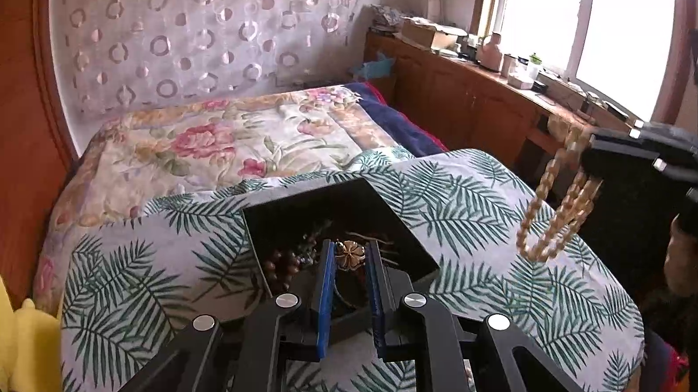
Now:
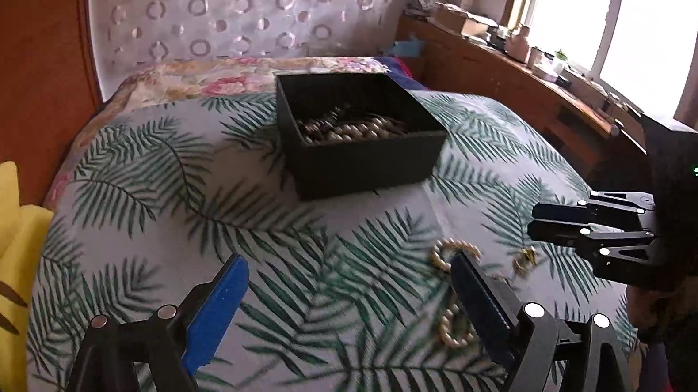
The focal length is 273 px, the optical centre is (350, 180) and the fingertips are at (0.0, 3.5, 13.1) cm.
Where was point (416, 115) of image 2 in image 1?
[404, 238]
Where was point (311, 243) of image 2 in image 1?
out of view
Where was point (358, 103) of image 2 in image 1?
[338, 219]
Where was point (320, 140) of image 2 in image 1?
[300, 291]
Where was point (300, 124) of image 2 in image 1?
[277, 266]
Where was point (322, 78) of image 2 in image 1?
[294, 198]
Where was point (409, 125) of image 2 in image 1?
[396, 245]
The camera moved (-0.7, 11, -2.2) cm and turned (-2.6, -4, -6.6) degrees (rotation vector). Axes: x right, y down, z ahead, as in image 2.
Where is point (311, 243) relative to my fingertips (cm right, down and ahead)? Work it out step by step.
Match in image 1: out of view, so can't triangulate
Depth ≈ 18.6 cm
Right of the camera = (x - centre x) · depth / focal length = (311 - 350) · 18.6 / 273 = -2.7 cm
Down from the camera = (y - centre y) · depth / focal length = (243 - 180) · 18.6 / 273 = 4.3 cm
From the fingertips = (right, down, depth) - fingertips = (-2.7, 4.3, 18.6) - (0.0, 3.5, 13.1) = (-2.7, 0.8, 5.5) cm
Would closing now pinch that exact spot? no
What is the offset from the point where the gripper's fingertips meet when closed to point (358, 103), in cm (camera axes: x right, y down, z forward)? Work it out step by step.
Match in image 1: (338, 219)
Lens distortion: small
Corrected for the turn = (338, 219) rotated by (2.6, 4, 6.6) degrees = (353, 206)
Disparity in y = 206 - 103 = 103 px
Pixels from centre = 206 - 180 = 26 px
Depth = (focal length · move down - pixels from centre · move ahead) / disparity = (273 · 11 - 26 · (-2.2)) / 103 = (3003 - (-57.2)) / 103 = 3060.2 / 103 = 29.7 cm
Right of the camera ≈ 0.8 cm
Down from the camera ≈ -8.6 cm
From the fingertips = (right, down, depth) - fingertips = (0.8, -8.6, 29.7) - (0.0, 3.5, 13.1) = (0.8, -12.1, 16.6) cm
Would closing now pinch that exact spot? no
